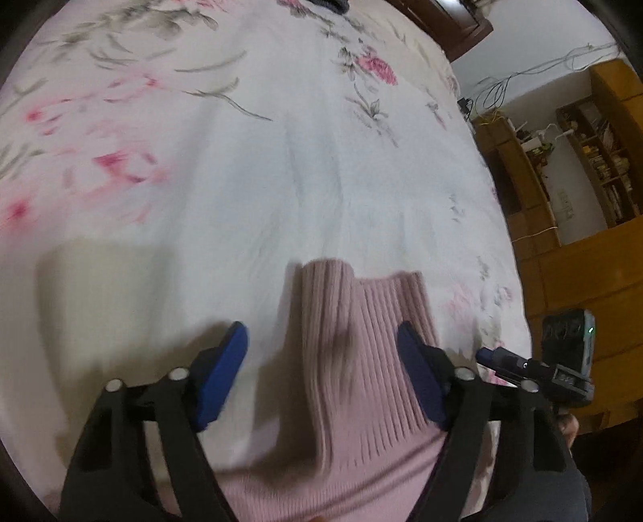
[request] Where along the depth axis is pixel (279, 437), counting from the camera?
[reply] 110 mm.
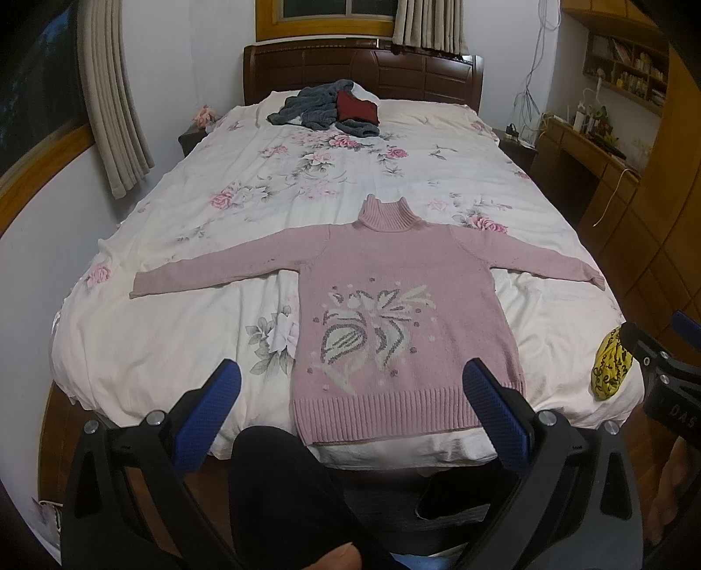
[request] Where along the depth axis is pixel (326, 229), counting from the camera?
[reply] 701 mm.
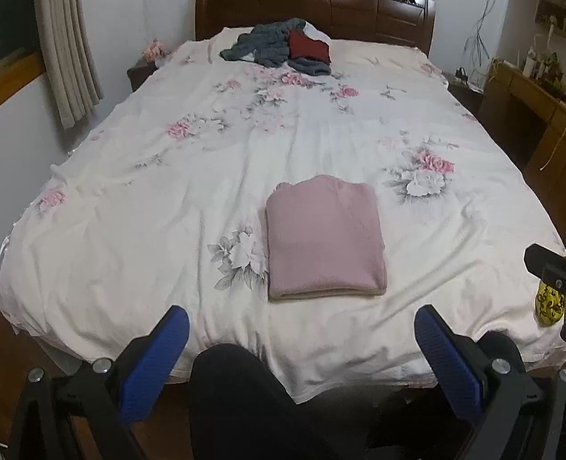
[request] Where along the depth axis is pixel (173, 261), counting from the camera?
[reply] 506 mm.
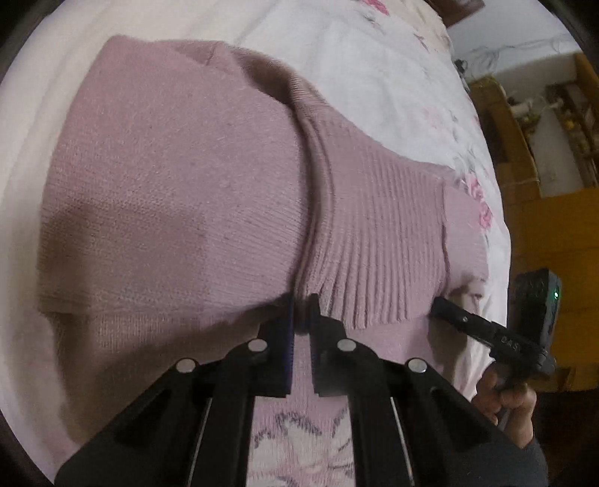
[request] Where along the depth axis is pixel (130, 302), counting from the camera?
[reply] 72 mm.
